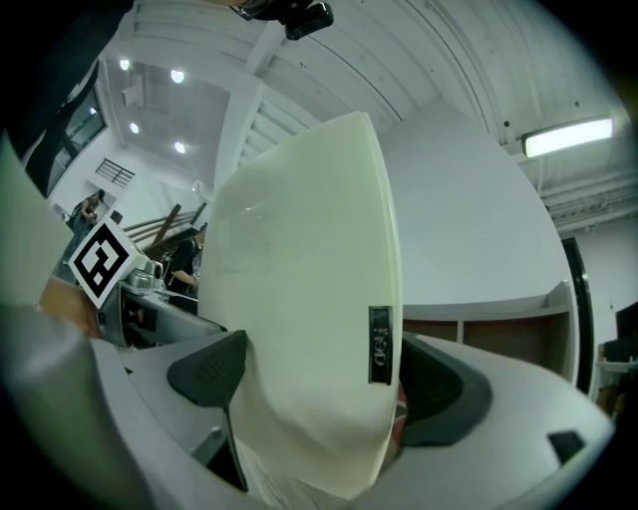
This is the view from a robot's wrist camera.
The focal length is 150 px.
<question>Based on this photo, what's the distance between the spot at (358, 235) and the spot at (242, 222), in cm? A rough figure will do.</question>
<answer>10</answer>
<question>Which sits closer to the camera, the spot at (242, 222) or the spot at (329, 153), in this frame?</question>
<answer>spot at (329, 153)</answer>
<question>Work out how far the spot at (327, 215) is from the camera's viewpoint. (Unit: cm) A rough figure will do.</question>
<answer>10</answer>
<question>Please tell me the depth of the spot at (270, 199) as seen from the camera. (Unit: cm) A rough figure will do.</question>
<answer>11</answer>
<question>Tell me how far it is between the spot at (270, 199) and the spot at (327, 215). (Unit: cm) A rough figure will do.</question>
<answer>5</answer>
<question>is the spot at (271, 319) closer than 20 centimetres to the camera
True or false?</question>
<answer>true</answer>
